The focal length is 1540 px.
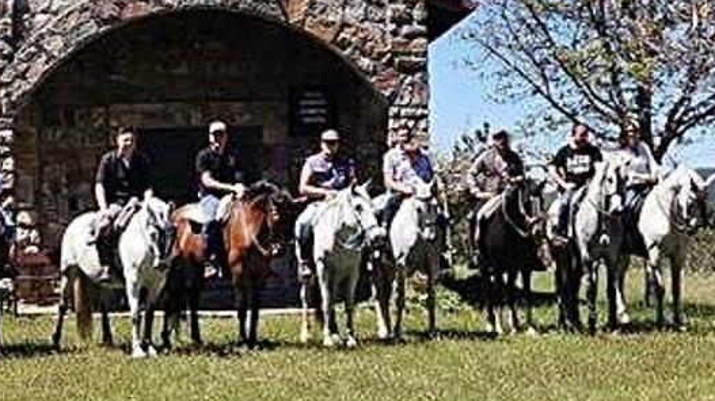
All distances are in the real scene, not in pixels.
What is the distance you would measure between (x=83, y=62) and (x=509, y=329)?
8.08 m

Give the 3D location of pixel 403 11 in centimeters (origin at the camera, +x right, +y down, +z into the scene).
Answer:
(59, -243, 1987)

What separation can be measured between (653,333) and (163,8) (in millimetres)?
7696

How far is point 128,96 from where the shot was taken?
21.6 metres

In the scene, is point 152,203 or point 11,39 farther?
point 11,39

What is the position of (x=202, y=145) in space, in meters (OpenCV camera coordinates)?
(-2.20, -0.78, 21.87)

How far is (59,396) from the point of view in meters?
11.5

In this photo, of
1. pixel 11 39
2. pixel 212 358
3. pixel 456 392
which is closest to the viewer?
pixel 456 392

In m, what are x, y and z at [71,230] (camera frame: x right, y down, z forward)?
(-2.92, 0.31, 15.59)

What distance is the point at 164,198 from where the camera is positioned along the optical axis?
21.6 metres

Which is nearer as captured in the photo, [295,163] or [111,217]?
[111,217]

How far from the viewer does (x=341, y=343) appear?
49.8 feet

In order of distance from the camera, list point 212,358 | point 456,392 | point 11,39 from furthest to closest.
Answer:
1. point 11,39
2. point 212,358
3. point 456,392

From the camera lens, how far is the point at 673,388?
37.9ft

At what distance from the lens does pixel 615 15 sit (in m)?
23.0

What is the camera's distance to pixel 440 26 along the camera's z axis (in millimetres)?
21799

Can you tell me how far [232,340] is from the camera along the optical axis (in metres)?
15.9

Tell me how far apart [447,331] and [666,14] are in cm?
672

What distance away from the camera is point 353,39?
780 inches

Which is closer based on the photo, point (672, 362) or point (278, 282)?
point (672, 362)

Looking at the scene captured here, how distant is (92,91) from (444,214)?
272 inches

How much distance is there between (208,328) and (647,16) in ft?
26.5

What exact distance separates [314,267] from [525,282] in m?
3.02
